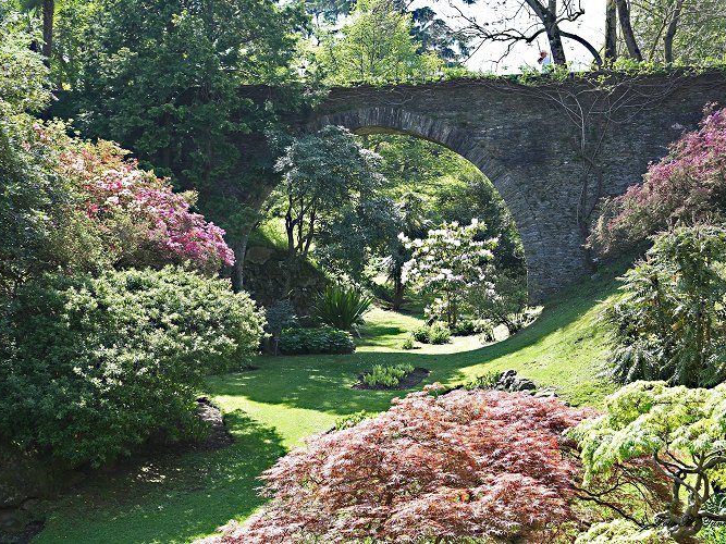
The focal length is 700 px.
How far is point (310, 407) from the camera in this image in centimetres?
884

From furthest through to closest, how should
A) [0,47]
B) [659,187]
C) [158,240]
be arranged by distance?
[659,187]
[158,240]
[0,47]

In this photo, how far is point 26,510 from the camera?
559 cm

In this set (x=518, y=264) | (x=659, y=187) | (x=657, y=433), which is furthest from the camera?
(x=518, y=264)

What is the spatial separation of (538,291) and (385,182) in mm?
3872

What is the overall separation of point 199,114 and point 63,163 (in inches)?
238

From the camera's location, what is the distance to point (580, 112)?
14171 mm

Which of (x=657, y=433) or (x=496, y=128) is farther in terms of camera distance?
(x=496, y=128)

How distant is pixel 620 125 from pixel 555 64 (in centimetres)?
181

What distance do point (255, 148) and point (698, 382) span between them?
1111 centimetres

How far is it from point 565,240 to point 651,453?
11.7 meters

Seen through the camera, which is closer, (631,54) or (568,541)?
(568,541)

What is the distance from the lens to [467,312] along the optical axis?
16.7 metres

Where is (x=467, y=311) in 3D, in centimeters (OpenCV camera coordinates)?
(242, 92, 1621)

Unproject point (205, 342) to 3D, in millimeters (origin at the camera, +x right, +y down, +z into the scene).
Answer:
(-1508, 671, 6705)

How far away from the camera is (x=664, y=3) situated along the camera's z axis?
18.4m

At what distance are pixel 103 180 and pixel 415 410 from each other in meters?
6.32

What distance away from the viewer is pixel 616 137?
14.2 meters

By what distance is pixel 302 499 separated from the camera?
3665 mm

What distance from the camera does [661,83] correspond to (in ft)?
45.8

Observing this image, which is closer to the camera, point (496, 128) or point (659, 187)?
point (659, 187)

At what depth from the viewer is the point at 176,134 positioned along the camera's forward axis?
47.1 feet

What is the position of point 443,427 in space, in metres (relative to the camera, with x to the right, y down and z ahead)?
(0.46, 0.88, 3.97)
